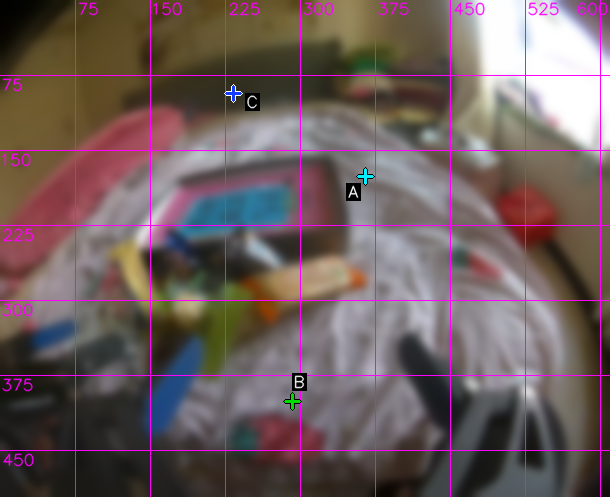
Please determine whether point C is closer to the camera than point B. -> no
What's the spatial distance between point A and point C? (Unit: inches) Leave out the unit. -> 78
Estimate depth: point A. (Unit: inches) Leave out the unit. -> 14
